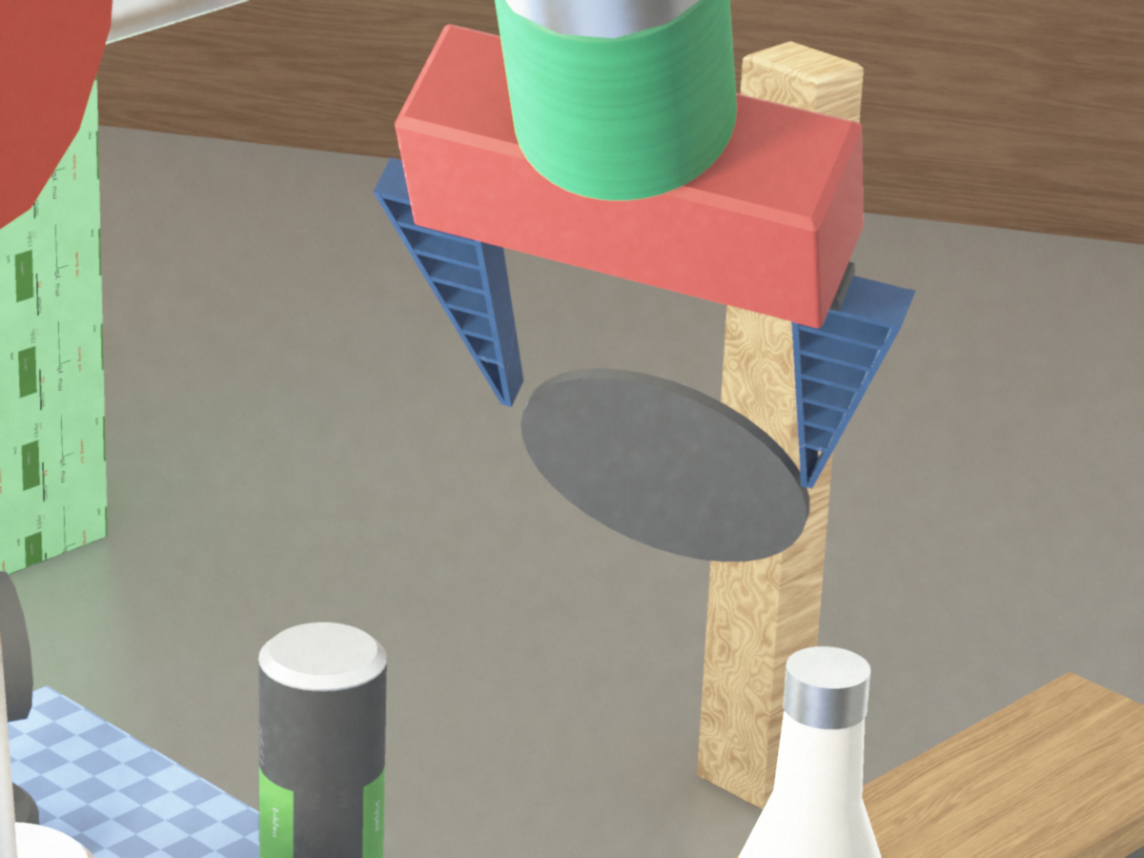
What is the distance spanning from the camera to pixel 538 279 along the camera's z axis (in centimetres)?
433.4

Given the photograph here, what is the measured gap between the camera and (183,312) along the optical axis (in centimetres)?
419.5

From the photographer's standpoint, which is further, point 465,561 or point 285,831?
point 465,561

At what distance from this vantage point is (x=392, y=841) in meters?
3.11

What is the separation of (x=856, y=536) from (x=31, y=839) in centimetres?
247.2

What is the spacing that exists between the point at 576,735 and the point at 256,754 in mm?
315

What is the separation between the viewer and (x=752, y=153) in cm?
96.7

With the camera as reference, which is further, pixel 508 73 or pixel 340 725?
pixel 340 725

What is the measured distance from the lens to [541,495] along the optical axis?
377.0cm

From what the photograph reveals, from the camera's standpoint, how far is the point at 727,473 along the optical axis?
111.5 cm

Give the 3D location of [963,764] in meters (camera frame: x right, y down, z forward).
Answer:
(0.324, 0.277, 2.766)

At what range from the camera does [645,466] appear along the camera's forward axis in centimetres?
113.1

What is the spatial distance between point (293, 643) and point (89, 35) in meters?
0.82

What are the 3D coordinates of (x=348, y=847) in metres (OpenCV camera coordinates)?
(-0.094, 0.175, 1.403)

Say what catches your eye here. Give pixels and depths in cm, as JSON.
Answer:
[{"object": "coaster", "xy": [665, 465], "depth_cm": 112.5}]

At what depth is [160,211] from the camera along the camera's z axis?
4.50m

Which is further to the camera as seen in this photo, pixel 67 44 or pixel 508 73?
pixel 508 73

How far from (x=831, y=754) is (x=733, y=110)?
1.024 ft
